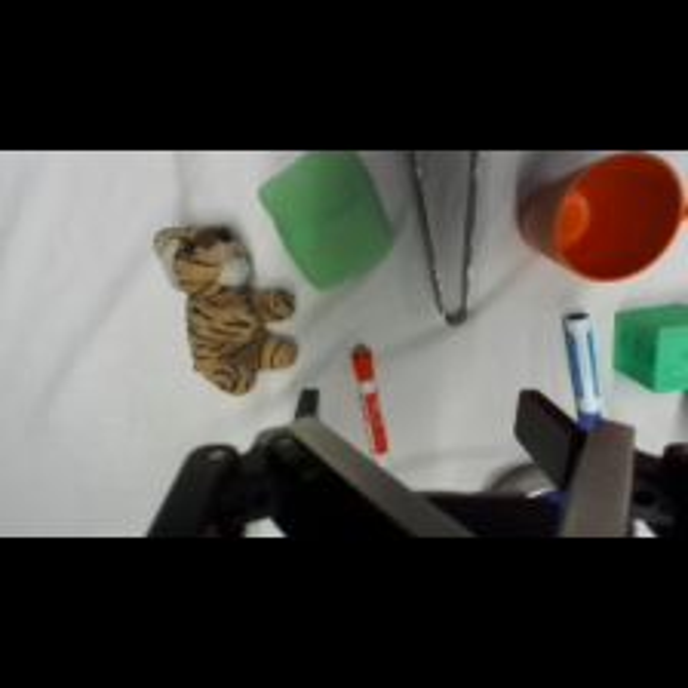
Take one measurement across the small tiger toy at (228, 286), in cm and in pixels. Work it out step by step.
Actual size ≈ 12.4 cm
Edges: (208, 224), (257, 373)
Size in pixels = √((257 - 208)² + (373 - 224)²) = 157 px
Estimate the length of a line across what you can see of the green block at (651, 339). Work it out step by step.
Actual size ≈ 6.9 cm
Edges: (651, 308), (651, 388)
Size in pixels = 388 - 308 = 80 px
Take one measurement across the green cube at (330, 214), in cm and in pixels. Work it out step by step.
Actual size ≈ 8.7 cm
Edges: (283, 239), (376, 192)
Size in pixels = √((376 - 283)² + (239 - 192)²) = 104 px
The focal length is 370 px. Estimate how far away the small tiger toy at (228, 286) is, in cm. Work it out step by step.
Depth = focal length · actual size / size in pixels = 370 · 12.4 / 157 = 29.2 cm
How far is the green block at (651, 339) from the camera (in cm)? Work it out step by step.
Depth = focal length · actual size / size in pixels = 370 · 6.9 / 80 = 31.9 cm
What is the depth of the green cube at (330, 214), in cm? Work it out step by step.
Depth = focal length · actual size / size in pixels = 370 · 8.7 / 104 = 31.0 cm
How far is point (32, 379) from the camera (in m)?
0.367
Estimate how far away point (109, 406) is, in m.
0.374
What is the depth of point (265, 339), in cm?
33.8
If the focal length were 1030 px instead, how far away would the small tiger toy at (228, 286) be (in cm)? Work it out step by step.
Depth = focal length · actual size / size in pixels = 1030 · 12.4 / 157 = 81.4 cm
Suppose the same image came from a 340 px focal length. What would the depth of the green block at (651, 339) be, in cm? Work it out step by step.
Depth = focal length · actual size / size in pixels = 340 · 6.9 / 80 = 29.3 cm
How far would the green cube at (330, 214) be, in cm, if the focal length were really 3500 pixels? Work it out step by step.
Depth = focal length · actual size / size in pixels = 3500 · 8.7 / 104 = 292.8 cm
